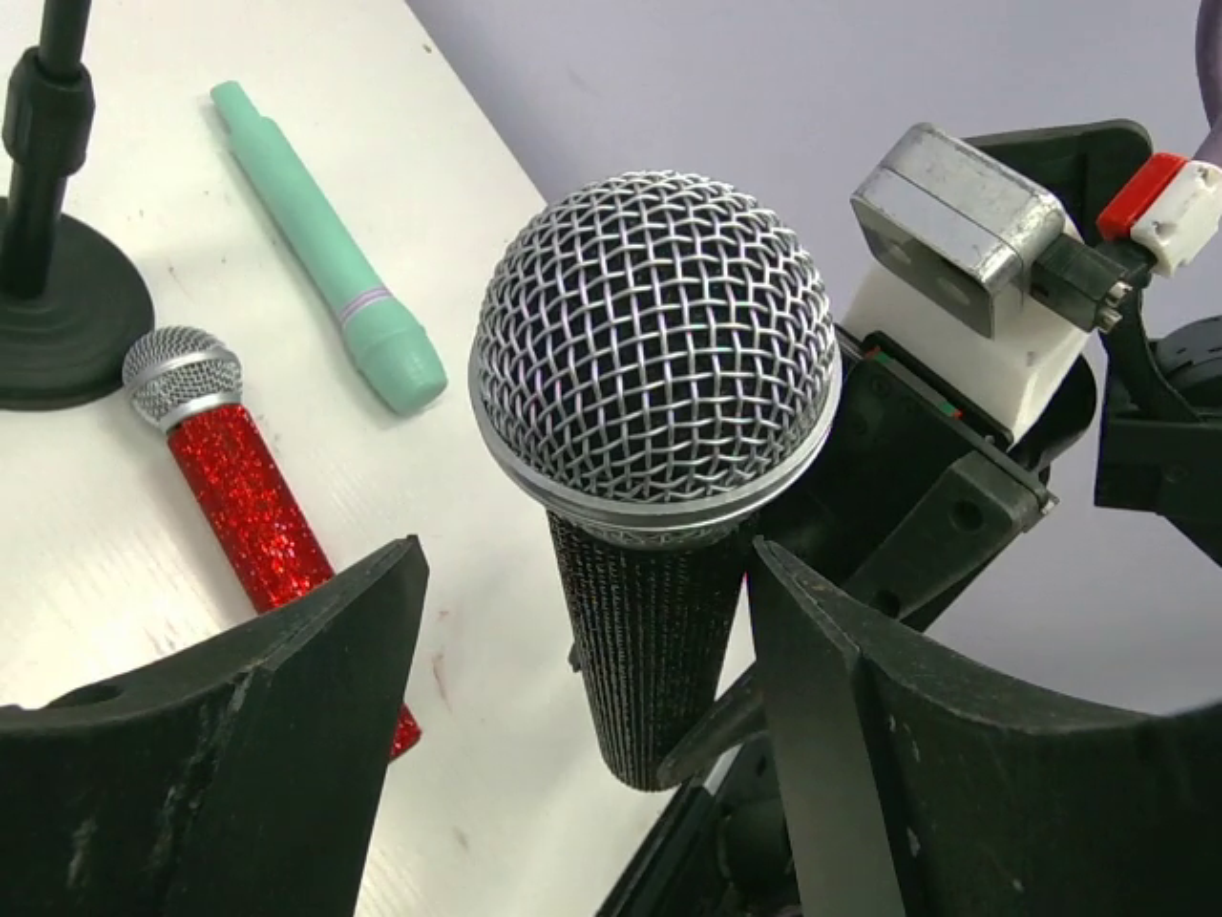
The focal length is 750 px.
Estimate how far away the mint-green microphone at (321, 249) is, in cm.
47.2
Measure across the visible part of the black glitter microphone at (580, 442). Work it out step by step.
Real size ≈ 4.8 cm
Edges: (472, 396), (750, 516)
Size in the image = √((750 - 472)² + (516 - 396)²) = 303 px
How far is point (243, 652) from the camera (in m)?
0.090
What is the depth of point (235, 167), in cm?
46.4
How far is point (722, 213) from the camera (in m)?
0.103
